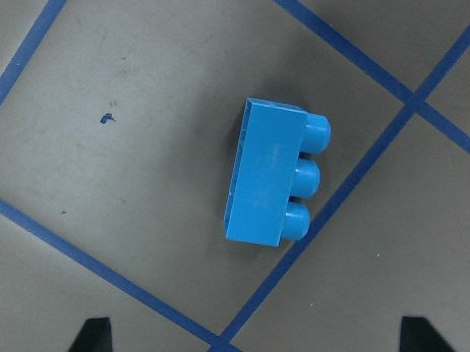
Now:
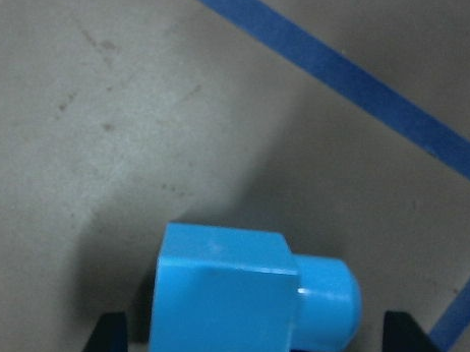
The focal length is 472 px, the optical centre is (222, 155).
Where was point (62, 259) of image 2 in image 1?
[197, 112]
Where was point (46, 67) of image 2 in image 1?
[200, 22]
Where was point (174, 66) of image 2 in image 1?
[256, 26]
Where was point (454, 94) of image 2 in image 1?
[378, 47]
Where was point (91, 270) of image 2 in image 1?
[209, 118]
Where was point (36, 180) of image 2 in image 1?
[189, 74]
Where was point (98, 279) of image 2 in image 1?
[212, 122]
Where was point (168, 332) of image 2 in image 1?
[252, 134]
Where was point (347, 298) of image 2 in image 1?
[325, 129]
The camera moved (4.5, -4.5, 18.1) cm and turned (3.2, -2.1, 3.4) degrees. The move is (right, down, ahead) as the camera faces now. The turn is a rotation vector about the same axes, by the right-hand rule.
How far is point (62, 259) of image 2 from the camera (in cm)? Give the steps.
Same point in image 1: (197, 112)
Lens distortion: small
With the camera's turn undone = (197, 112) rotated by (-3.2, 2.1, -3.4) degrees = (213, 140)
Shift in x = 213 − 62 = 151 px
Pixels from centre = 213 − 222 = -9 px
Depth = (focal length × move right − pixels from centre × move ahead) ÷ shift = (472 × 4.5 − (-9) × 18.1) ÷ 151 = (2124 − (-162.9)) ÷ 151 = 2286.9 ÷ 151 = 15.1 cm
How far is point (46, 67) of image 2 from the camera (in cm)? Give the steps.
Same point in image 1: (200, 22)
Lens distortion: small
With the camera's turn undone = (200, 22) rotated by (-3.2, 2.1, -3.4) degrees = (211, 51)
Shift in x = 211 − 46 = 165 px
Pixels from centre = 211 − 222 = -11 px
Depth = (focal length × move right − pixels from centre × move ahead) ÷ shift = (472 × 4.5 − (-11) × 18.1) ÷ 165 = (2124 − (-199.1)) ÷ 165 = 2323.1 ÷ 165 = 14.1 cm
